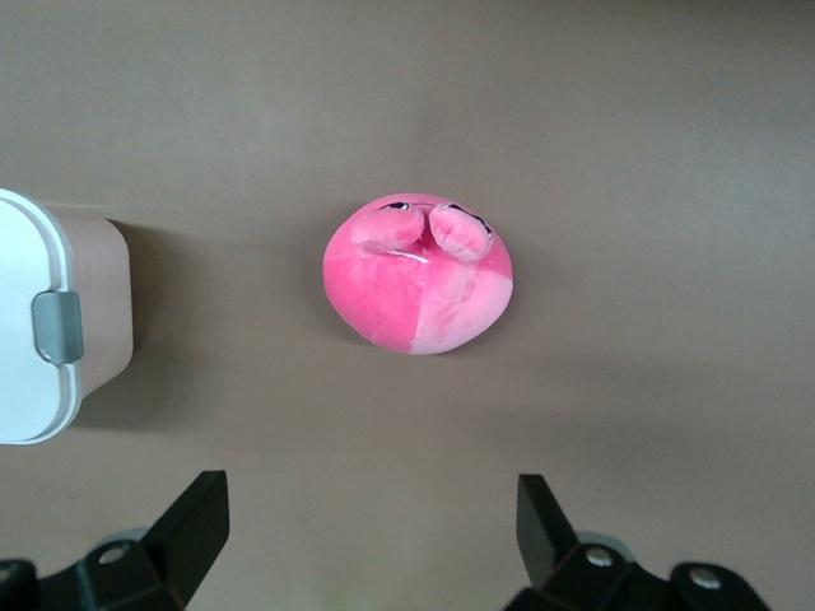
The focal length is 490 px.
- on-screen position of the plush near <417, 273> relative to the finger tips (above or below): above
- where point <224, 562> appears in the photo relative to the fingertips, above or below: below
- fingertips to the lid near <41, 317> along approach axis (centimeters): 27
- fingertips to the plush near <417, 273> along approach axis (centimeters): 27
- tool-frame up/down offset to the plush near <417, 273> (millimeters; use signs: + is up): 58
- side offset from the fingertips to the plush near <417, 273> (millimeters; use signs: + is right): 19
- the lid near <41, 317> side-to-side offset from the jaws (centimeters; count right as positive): -31
